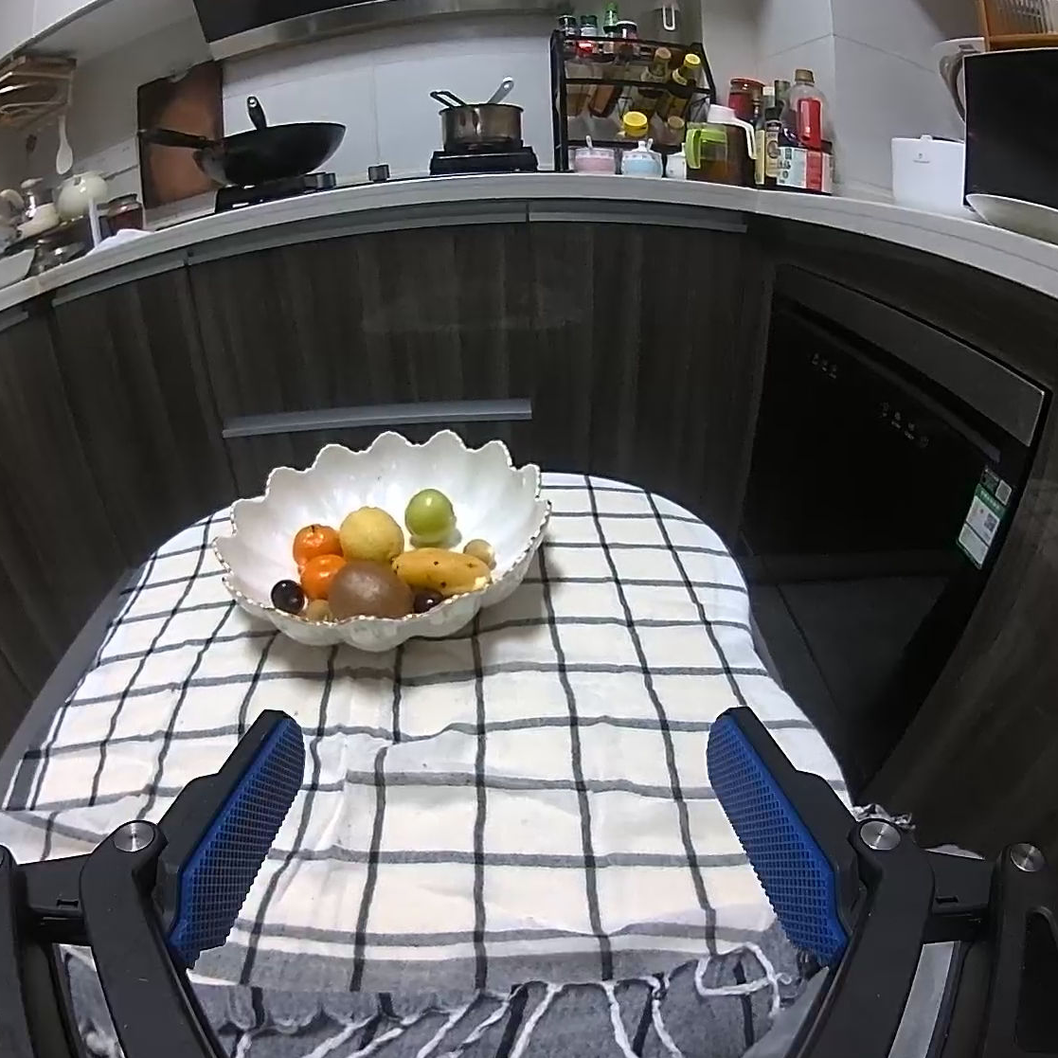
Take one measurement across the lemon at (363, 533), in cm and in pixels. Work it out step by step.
Real span ~ 5.9 cm
Edges: (338, 530), (405, 539)
Span in the image = sqrt((405 - 338)**2 + (539 - 530)**2) = 68 px
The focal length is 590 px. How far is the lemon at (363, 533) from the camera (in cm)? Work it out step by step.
Depth = focal length * real span / span in the image = 590 * 5.9 / 68 = 51.2 cm
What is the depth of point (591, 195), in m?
0.770
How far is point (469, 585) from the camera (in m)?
0.456
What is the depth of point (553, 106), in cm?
108.9
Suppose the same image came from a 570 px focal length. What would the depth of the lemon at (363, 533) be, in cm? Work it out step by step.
Depth = focal length * real span / span in the image = 570 * 5.9 / 68 = 49.5 cm
